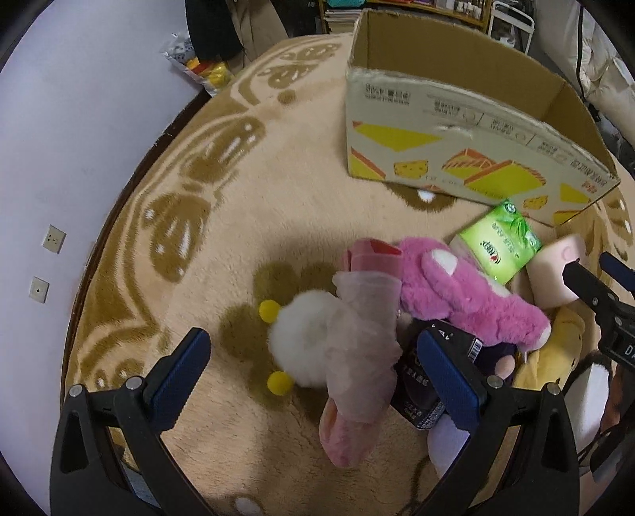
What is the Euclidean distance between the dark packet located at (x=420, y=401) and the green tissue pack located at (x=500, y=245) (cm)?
12.3 cm

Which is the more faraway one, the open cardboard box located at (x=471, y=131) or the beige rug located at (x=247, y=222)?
the beige rug

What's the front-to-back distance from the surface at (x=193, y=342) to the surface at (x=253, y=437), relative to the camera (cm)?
5.8 cm

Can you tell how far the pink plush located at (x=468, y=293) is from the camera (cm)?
11.3 cm

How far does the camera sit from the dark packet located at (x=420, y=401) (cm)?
11.3 cm

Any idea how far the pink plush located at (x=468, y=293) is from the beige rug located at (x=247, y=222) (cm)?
17.7 cm

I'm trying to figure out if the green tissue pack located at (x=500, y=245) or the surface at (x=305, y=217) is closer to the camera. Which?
the green tissue pack located at (x=500, y=245)

